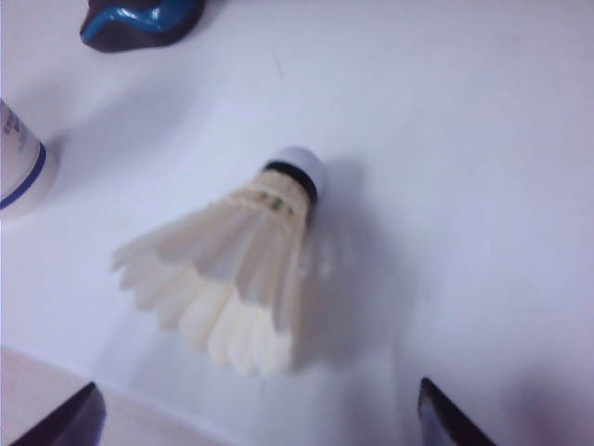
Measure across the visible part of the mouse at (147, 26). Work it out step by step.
Physical span: about 8.2 cm
Opposite edges: (81, 26), (194, 26)
Span in the image = 194 - 81 = 113 px
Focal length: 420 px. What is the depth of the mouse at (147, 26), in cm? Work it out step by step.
Distance from the camera = focal length * physical span / span in the image = 420 * 8.2 / 113 = 30.5 cm
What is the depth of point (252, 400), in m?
0.148
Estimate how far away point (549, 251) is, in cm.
14.4
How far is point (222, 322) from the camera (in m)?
0.168
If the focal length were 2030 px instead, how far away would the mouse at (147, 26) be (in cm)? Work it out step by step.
Distance from the camera = focal length * physical span / span in the image = 2030 * 8.2 / 113 = 147.3 cm
